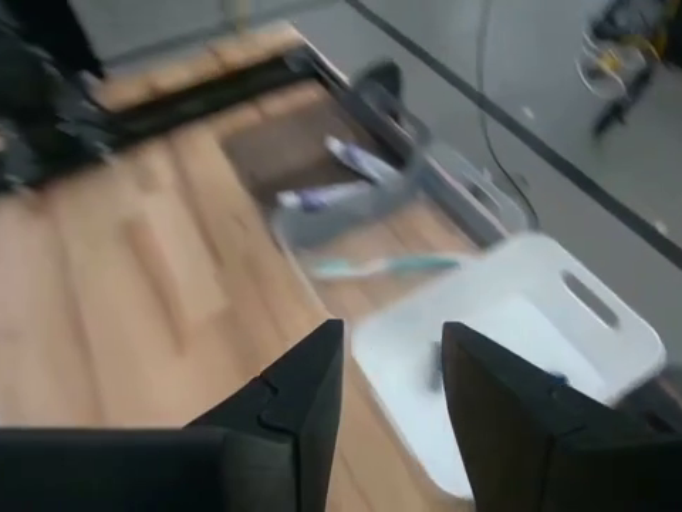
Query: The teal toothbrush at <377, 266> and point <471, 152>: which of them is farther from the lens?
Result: Point <471, 152>, by depth.
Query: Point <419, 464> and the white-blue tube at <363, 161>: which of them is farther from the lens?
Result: The white-blue tube at <363, 161>, by depth.
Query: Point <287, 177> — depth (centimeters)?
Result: It's 55.7 centimeters away.
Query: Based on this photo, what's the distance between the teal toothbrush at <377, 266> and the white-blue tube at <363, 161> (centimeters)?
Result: Best guess: 13.9 centimeters.
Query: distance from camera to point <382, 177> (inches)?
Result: Approximately 20.8 inches.
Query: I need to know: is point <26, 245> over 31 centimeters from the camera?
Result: Yes.
